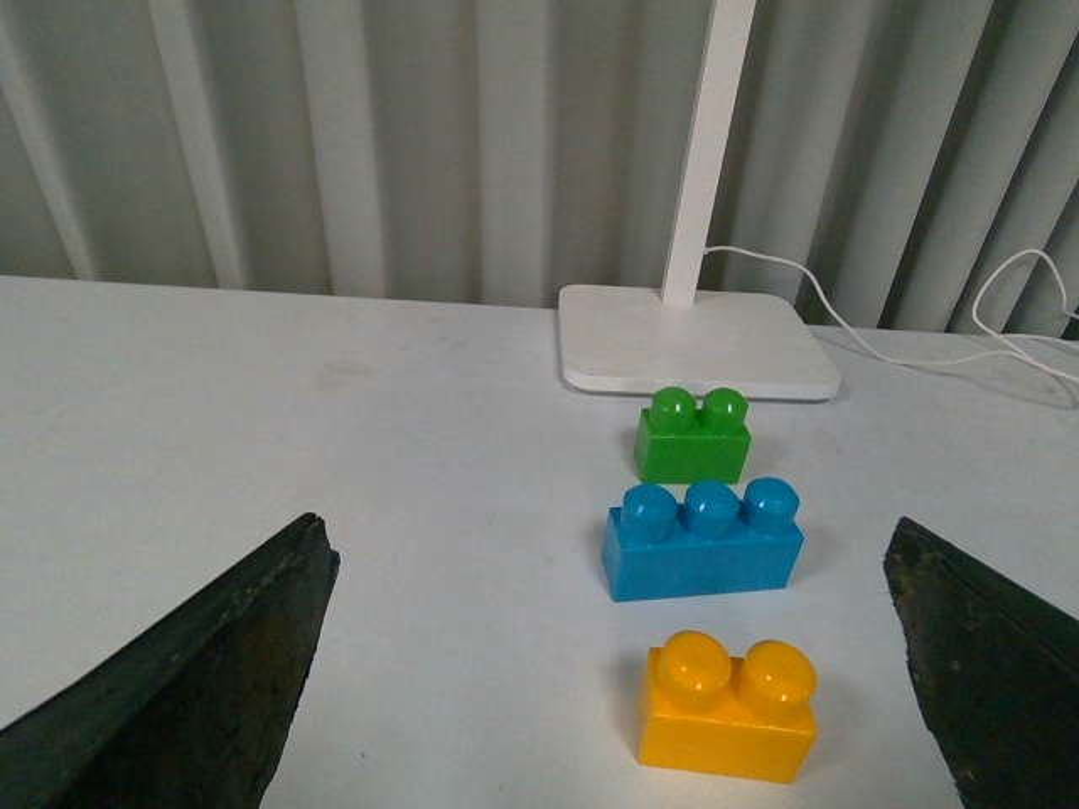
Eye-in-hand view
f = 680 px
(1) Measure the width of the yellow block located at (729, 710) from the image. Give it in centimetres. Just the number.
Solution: 6.6
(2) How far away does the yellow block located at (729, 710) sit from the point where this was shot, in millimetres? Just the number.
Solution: 257
